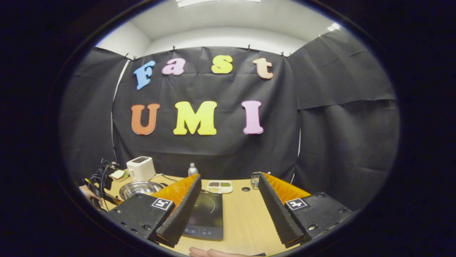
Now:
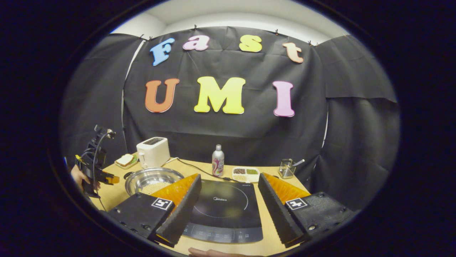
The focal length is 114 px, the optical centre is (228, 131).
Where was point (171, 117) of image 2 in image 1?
[155, 139]
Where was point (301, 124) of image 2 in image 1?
[272, 138]
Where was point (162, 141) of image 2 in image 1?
[147, 160]
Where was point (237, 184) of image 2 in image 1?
[209, 194]
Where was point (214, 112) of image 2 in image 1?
[190, 134]
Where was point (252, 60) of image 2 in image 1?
[223, 82]
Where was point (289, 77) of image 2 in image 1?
[258, 95]
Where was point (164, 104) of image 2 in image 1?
[148, 127]
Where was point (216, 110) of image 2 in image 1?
[192, 132]
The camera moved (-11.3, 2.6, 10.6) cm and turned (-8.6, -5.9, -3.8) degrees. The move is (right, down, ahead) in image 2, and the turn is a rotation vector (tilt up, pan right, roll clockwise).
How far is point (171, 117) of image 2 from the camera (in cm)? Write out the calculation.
Same point in image 1: (155, 139)
Lens distortion: too large to triangulate
Estimated depth ≈ 79.9 cm
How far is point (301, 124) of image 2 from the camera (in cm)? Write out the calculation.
Same point in image 1: (272, 138)
Lens distortion: too large to triangulate
Estimated depth ≈ 75.8 cm
